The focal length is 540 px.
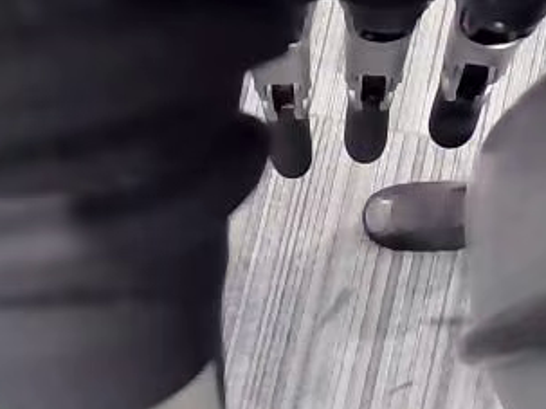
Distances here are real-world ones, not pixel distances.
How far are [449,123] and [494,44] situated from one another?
0.046 metres

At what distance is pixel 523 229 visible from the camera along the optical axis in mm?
99

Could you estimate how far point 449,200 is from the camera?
52.3cm

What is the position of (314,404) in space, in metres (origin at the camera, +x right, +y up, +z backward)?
(0.044, -0.204, -0.558)

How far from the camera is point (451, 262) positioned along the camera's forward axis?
540 mm

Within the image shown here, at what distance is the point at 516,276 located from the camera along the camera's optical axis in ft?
0.326

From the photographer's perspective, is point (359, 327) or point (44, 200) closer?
point (44, 200)

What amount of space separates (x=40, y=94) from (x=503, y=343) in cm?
9.0

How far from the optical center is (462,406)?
1.704ft

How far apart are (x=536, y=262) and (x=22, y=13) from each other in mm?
87

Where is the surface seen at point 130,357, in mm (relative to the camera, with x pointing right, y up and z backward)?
(-16, -18, -66)

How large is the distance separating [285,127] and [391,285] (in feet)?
1.426

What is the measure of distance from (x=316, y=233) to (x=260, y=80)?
46.7cm

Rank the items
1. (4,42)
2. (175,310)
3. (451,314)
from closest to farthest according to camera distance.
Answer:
(4,42) → (175,310) → (451,314)

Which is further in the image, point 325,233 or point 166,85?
point 325,233

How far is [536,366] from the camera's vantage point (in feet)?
0.297

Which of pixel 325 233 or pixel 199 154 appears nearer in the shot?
pixel 199 154

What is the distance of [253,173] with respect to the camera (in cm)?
7.1

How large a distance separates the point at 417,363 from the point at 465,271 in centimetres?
10.5

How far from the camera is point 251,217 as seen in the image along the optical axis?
60.2 centimetres

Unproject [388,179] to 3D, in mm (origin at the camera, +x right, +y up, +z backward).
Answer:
(123, 26, -567)

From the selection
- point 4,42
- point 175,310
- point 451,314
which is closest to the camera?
point 4,42

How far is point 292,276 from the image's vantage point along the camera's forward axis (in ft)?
1.909
